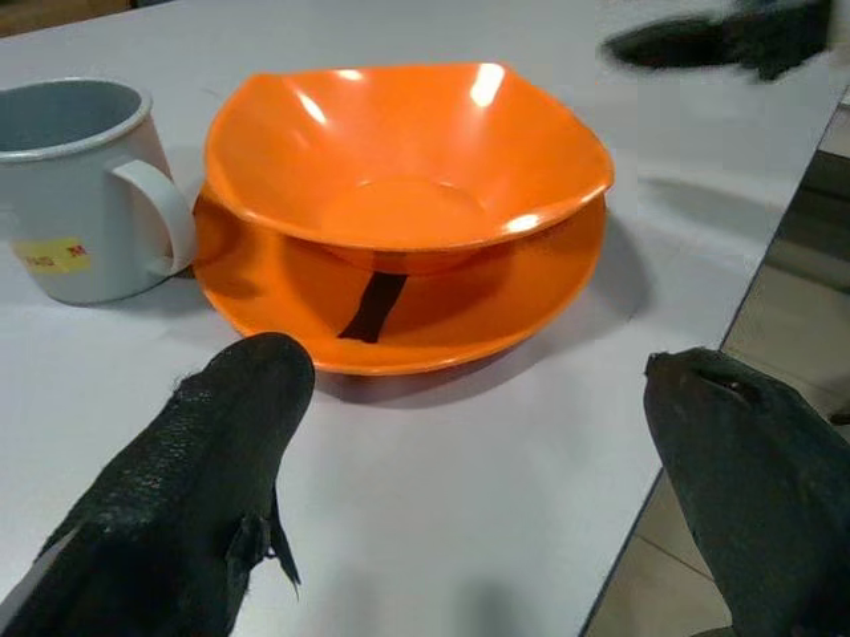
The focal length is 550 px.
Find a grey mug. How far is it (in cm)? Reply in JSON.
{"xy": [81, 186], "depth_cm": 22.3}
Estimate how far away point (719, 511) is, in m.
0.076
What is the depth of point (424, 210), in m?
0.304
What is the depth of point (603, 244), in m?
0.297
